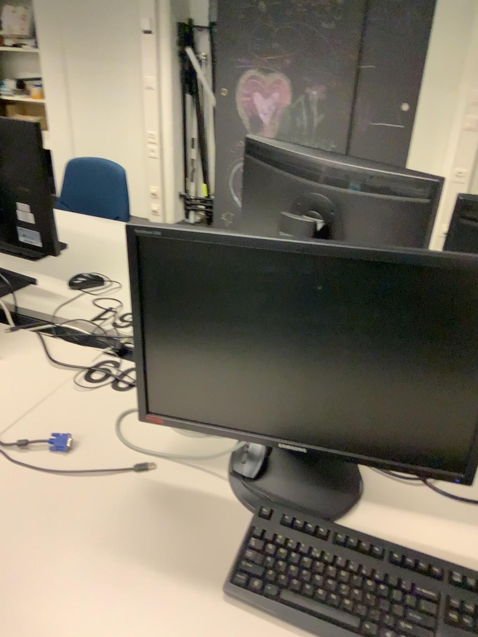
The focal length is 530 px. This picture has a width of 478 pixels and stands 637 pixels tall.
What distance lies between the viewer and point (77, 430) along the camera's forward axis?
3.52 ft

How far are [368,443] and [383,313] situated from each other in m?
0.22

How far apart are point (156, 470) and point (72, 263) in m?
1.03

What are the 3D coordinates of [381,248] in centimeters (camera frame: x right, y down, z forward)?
(20, -9, 74)

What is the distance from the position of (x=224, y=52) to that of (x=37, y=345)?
10.2ft

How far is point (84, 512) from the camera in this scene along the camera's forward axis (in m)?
0.89

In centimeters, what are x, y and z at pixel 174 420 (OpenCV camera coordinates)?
(-13, 22, 106)

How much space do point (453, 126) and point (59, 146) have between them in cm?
316

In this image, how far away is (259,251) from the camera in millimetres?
760

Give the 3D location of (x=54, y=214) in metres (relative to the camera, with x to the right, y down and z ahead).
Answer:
(-0.81, -0.43, 2.32)

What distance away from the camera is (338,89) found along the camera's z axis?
140 inches

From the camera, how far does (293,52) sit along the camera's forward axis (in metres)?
3.55

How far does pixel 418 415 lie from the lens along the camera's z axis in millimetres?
799

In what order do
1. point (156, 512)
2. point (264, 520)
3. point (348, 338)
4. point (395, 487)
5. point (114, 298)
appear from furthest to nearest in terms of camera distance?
point (114, 298)
point (395, 487)
point (156, 512)
point (264, 520)
point (348, 338)

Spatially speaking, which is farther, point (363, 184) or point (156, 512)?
point (363, 184)

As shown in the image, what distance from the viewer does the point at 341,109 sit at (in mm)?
3602

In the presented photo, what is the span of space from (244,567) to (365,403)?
31 cm

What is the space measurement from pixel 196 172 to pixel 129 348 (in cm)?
322

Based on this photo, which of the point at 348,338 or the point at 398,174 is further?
the point at 398,174

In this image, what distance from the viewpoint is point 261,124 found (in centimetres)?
385

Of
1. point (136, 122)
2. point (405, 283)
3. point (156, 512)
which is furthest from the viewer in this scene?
point (136, 122)

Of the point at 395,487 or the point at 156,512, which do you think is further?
the point at 395,487

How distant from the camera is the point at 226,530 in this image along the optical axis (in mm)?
876
